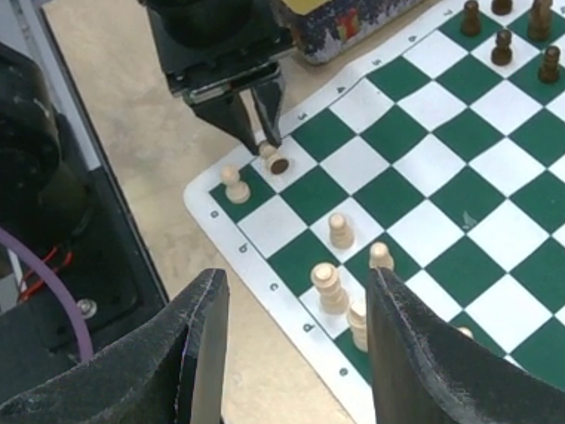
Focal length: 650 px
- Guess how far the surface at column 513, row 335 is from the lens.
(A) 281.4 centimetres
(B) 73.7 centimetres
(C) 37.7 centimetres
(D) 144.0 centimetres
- (C) 37.7 centimetres
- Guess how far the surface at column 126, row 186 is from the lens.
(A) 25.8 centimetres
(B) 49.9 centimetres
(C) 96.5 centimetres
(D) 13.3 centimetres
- (B) 49.9 centimetres
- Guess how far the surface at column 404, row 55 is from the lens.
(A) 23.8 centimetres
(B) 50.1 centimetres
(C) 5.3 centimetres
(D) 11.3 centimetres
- (B) 50.1 centimetres
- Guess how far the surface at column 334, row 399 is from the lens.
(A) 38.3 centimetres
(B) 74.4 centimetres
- (A) 38.3 centimetres
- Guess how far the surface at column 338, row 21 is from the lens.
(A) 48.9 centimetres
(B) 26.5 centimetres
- (A) 48.9 centimetres
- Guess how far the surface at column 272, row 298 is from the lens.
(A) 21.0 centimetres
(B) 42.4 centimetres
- (B) 42.4 centimetres
